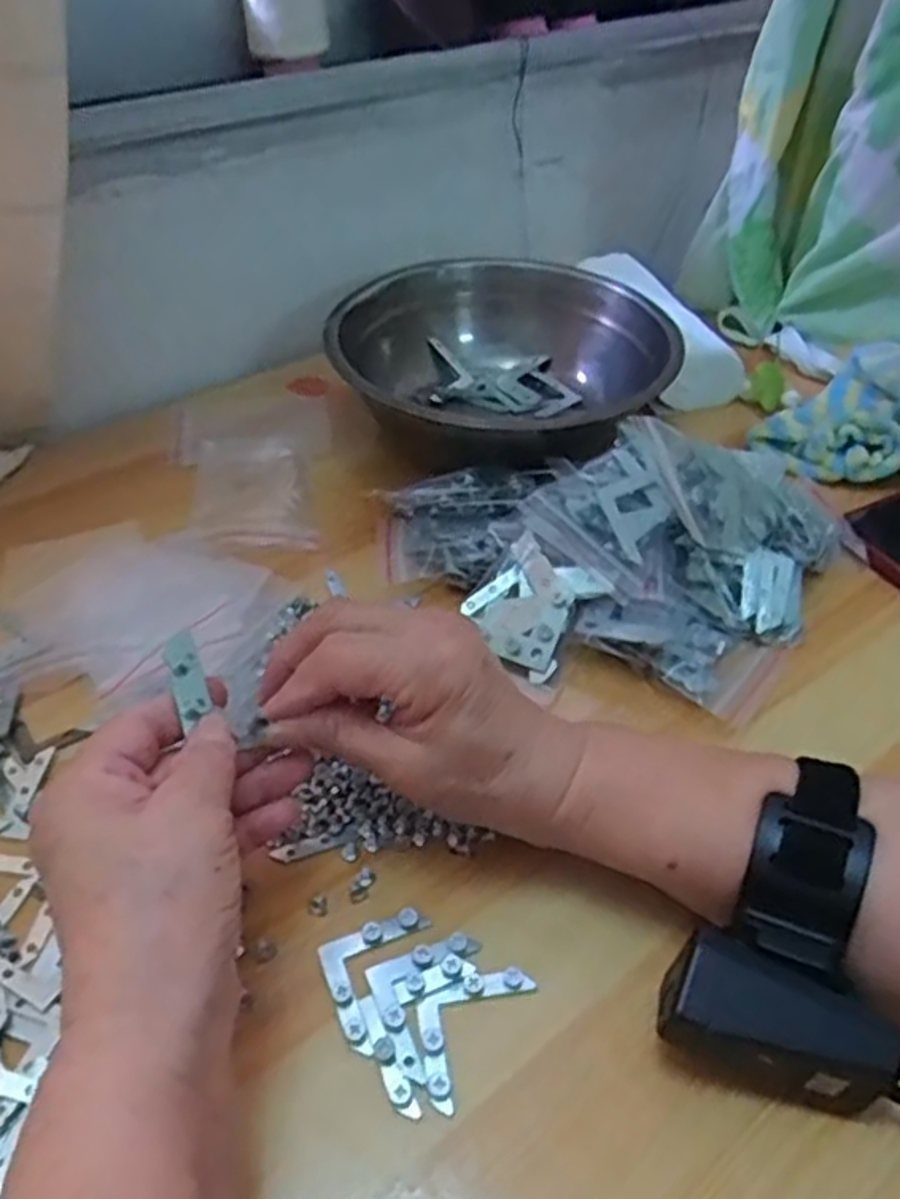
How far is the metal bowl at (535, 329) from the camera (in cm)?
56.6
